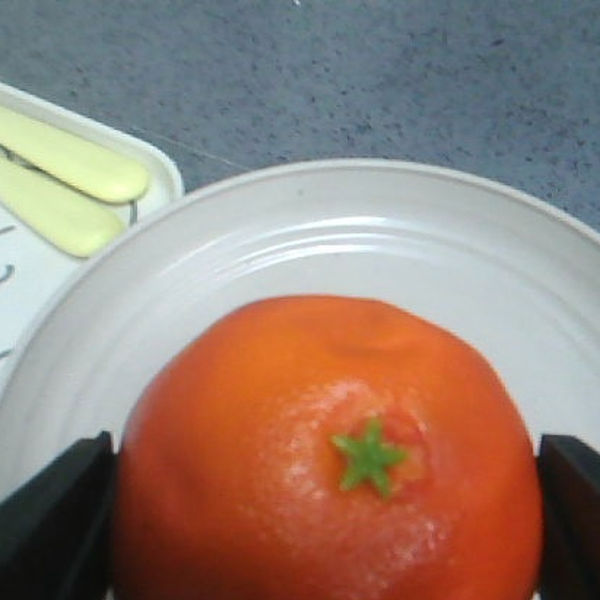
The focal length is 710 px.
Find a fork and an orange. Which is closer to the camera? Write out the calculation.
Fork: pixel (98, 171), depth ≈ 25.8 cm
Orange: pixel (329, 514), depth ≈ 8.6 cm
Comparison: 8.6 < 25.8
Closer to the camera: orange
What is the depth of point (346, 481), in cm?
8.7
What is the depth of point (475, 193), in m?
0.234
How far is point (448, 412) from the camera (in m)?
0.096
